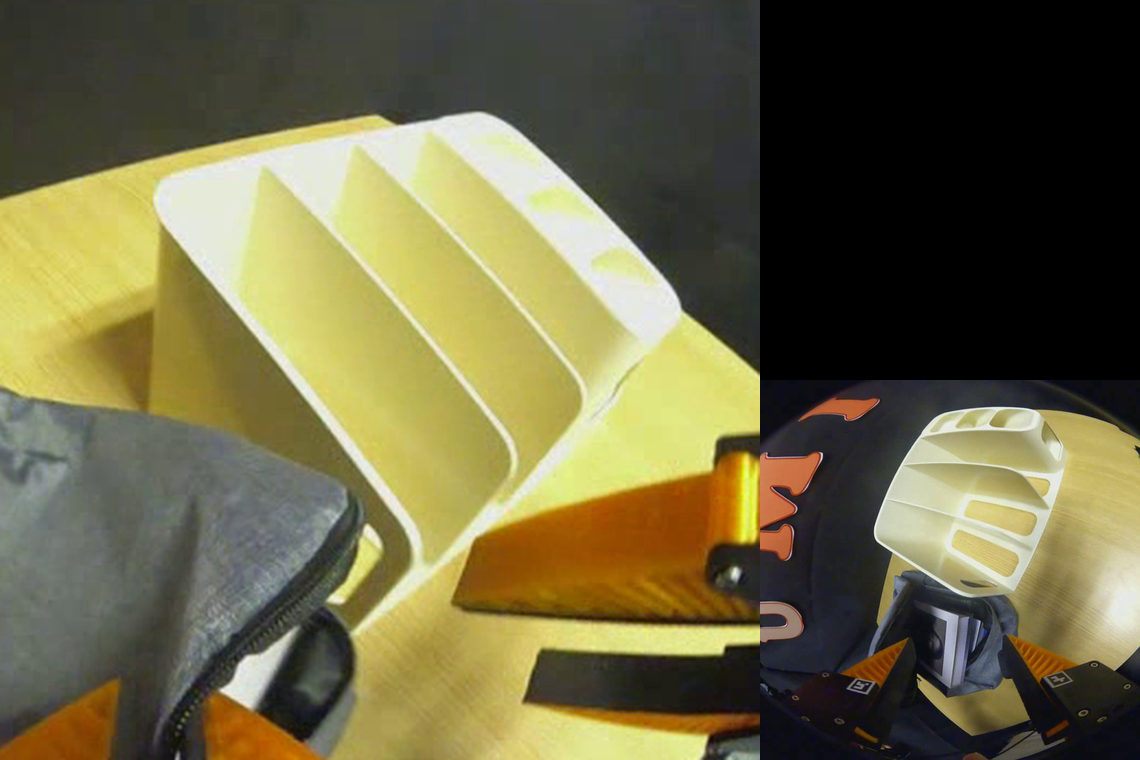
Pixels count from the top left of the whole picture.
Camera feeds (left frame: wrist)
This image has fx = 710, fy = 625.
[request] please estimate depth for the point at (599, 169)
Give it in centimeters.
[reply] roughly 127.0 cm
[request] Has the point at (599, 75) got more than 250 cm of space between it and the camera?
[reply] no
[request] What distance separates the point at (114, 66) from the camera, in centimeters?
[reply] roughly 56.7 cm
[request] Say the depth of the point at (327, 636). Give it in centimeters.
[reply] roughly 36.7 cm
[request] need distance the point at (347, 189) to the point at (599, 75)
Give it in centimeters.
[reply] roughly 94.2 cm
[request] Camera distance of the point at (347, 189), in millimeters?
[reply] roughly 483 mm
